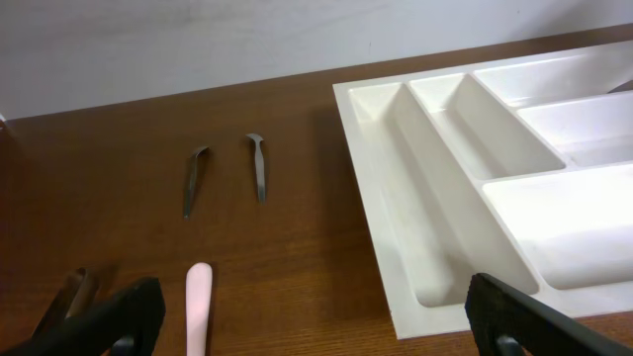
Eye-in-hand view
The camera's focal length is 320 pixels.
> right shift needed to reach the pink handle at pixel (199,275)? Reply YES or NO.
NO.
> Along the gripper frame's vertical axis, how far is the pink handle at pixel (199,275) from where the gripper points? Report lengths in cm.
12 centimeters down.
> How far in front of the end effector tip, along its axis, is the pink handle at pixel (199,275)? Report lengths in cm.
Roughly 14 centimeters.
